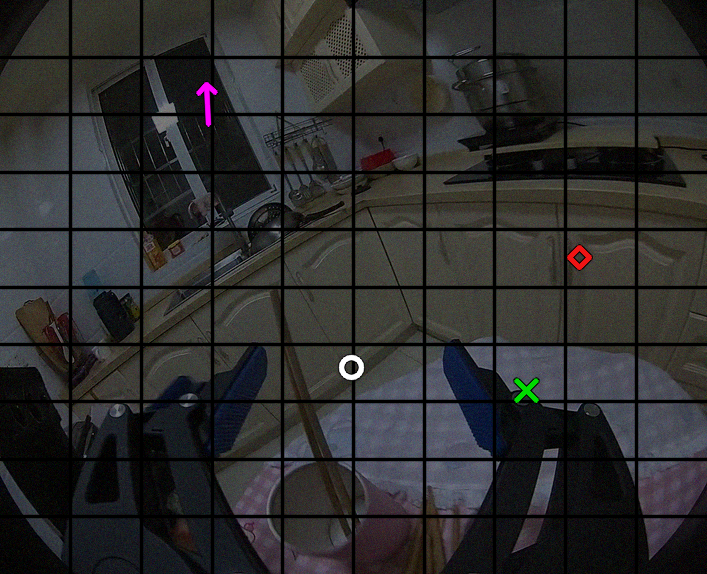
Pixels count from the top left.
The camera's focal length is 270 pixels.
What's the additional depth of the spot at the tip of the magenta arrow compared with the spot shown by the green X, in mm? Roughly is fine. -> Looks like 967 mm.
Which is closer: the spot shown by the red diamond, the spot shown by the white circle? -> The spot shown by the red diamond is the nearer one.
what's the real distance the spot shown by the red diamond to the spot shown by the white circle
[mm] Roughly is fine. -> Just about 1074 mm.
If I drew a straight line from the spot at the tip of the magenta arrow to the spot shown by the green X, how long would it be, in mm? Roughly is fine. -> It comes to 1962 mm.
